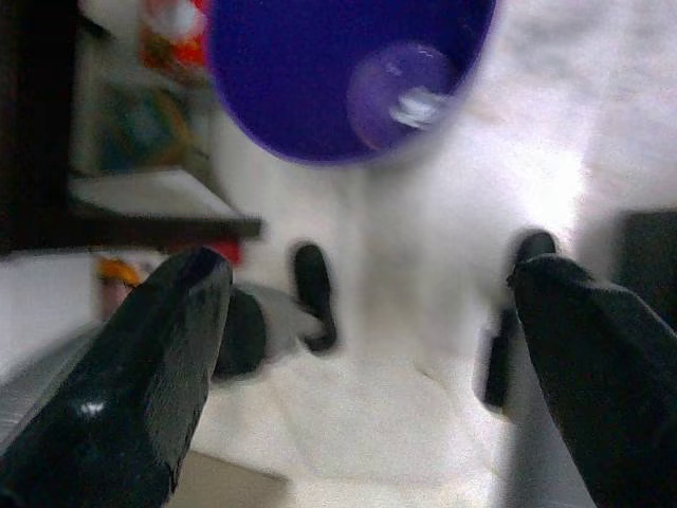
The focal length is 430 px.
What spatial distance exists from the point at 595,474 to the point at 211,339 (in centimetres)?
7.4

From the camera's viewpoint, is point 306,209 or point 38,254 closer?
point 38,254

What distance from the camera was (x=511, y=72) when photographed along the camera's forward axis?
58.5 cm

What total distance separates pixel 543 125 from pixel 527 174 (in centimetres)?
6.7

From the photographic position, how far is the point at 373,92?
0.631 meters

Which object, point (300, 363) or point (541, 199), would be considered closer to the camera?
point (541, 199)

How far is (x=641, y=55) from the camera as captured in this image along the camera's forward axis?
54.0 centimetres

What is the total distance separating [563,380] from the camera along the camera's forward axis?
0.080m

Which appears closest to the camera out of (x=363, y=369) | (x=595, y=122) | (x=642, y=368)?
(x=642, y=368)

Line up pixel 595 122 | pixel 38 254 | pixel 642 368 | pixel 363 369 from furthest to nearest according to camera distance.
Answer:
pixel 363 369, pixel 595 122, pixel 38 254, pixel 642 368

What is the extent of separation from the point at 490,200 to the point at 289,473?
21.72 inches

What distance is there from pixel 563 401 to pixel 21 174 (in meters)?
0.430

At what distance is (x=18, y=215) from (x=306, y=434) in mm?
531

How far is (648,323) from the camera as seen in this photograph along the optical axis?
0.067 m

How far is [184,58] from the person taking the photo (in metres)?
0.649

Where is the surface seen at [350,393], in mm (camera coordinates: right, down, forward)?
(22, 227, 685)

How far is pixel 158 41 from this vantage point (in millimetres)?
660

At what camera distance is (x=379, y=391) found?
2.198 ft

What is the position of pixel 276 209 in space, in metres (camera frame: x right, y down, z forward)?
(-0.099, -0.067, 0.707)

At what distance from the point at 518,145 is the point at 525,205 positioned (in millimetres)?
83

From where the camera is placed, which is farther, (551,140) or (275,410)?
(275,410)

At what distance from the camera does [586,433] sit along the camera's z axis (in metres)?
0.073

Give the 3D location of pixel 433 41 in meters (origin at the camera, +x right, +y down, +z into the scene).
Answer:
(0.130, -0.282, 0.584)
